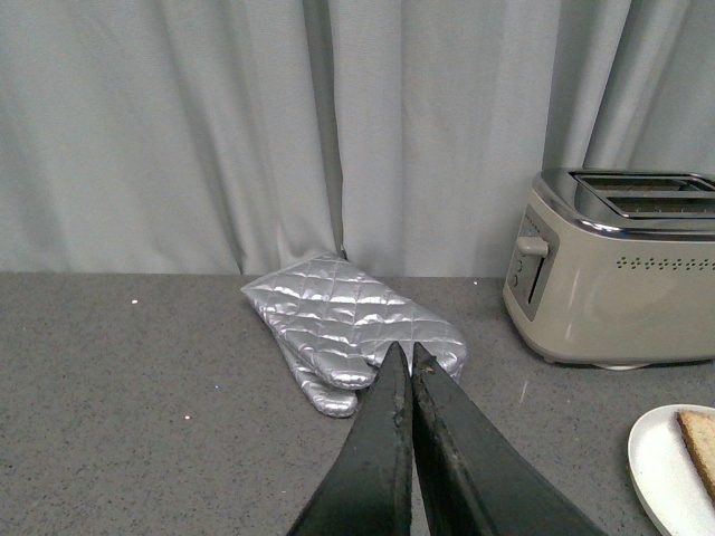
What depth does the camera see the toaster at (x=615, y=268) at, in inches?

About 16.8 in

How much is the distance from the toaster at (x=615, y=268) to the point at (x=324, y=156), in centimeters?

About 35.9 cm

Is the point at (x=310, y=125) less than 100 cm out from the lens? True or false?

True

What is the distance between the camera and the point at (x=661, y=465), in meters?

About 0.402 m

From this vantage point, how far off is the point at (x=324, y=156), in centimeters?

About 57.8 cm

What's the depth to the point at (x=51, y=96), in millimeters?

About 519 mm

